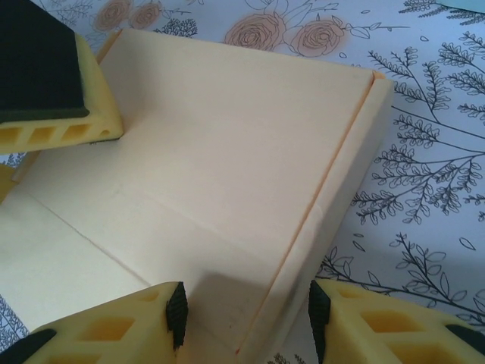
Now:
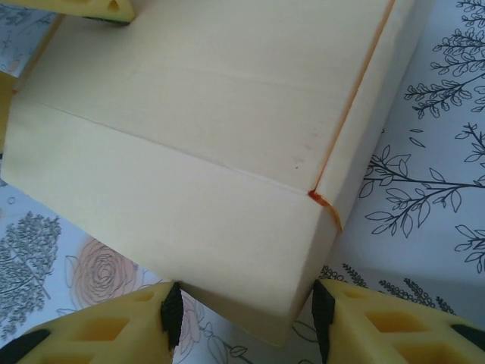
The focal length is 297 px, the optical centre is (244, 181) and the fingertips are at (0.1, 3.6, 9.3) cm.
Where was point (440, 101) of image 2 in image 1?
[378, 209]
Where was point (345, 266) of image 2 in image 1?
[296, 357]
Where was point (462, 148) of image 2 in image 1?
[394, 255]
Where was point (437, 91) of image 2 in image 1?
[376, 200]
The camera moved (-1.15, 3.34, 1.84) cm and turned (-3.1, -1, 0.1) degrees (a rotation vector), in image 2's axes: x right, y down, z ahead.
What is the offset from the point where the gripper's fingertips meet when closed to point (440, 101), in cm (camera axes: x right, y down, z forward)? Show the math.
Same point in image 1: (378, 209)
Lens distortion: small
Without the rotation = (378, 209) rotated by (3.1, 1, -0.1) degrees = (384, 193)
Parallax in y = 193 - 101 = 92 px
Pixels from centre = 193 - 181 = 12 px
Depth = (focal length * move down - pixels from centre * move ahead) / parallax = (297 * 3.34 - 12 * 1.84) / 92 = (991.98 - 22.08) / 92 = 969.9 / 92 = 10.5 cm
Right of the camera = (x - centre x) * depth / focal length = (440 - 244) * 10.5 / 297 = 6.9 cm
Down from the camera = (y - centre y) * depth / focal length = (101 - 181) * 10.5 / 297 = -2.8 cm
From the fingertips = (right, down, depth) - fingertips = (6.9, -2.8, 10.5) - (0.1, 3.6, 9.3) = (6.8, -6.4, 1.2) cm
Would closing now pinch that exact spot? no
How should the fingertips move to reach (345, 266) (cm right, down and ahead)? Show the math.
Same point in image 1: (296, 357)
Lens distortion: small
Without the rotation = (296, 357) rotated by (3.1, 1, -0.1) degrees = (300, 336)
Parallax in y = 336 - 266 = 70 px
Pixels from centre = 336 - 181 = 155 px
Depth = (focal length * move down - pixels from centre * move ahead) / parallax = (297 * 3.34 - 155 * 1.84) / 70 = (991.98 - 285.2) / 70 = 706.78 / 70 = 10.1 cm
Right of the camera = (x - centre x) * depth / focal length = (345 - 244) * 10.1 / 297 = 3.4 cm
Down from the camera = (y - centre y) * depth / focal length = (266 - 181) * 10.1 / 297 = 2.9 cm
From the fingertips = (right, down, depth) - fingertips = (3.4, 2.9, 10.1) - (0.1, 3.6, 9.3) = (3.3, -0.7, 0.8) cm
Would closing now pinch that exact spot? maybe
